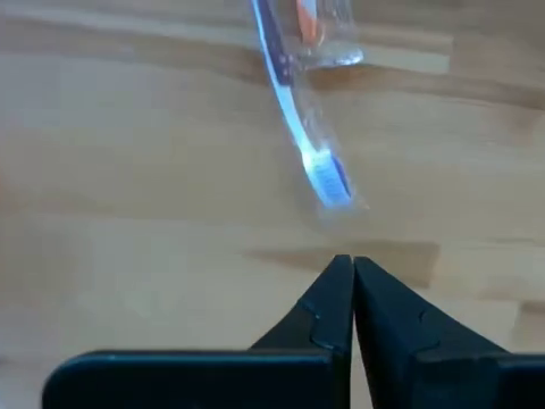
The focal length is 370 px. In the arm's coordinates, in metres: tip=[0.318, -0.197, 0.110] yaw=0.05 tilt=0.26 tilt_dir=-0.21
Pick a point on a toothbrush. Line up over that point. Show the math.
Toothbrush: at (320, 160)
Going straight down, the gripper lands at: (290, 172)
Error right in the image ≈ 0.016 m
Error up in the image ≈ 0.006 m
Image right, in the arm's axes = (cos(yaw), sin(yaw)) = (cos(0.05), sin(0.05)) = (0.999, 0.050)
Image up, in the arm's axes = (-sin(yaw), cos(yaw)) = (-0.050, 0.999)
Move = error right × image right + error up × image up = 0.016 × (0.999, 0.050) + 0.006 × (-0.050, 0.999) = (0.016, 0.007) m
Goal = tip + move = (0.318, -0.197) + (0.016, 0.007) = (0.334, -0.190) m
Length of the move = √(0.016² + 0.007²) = 0.017 m
Lined up before moving (within 0.02 m)? 0.017 < 0.02, so yes
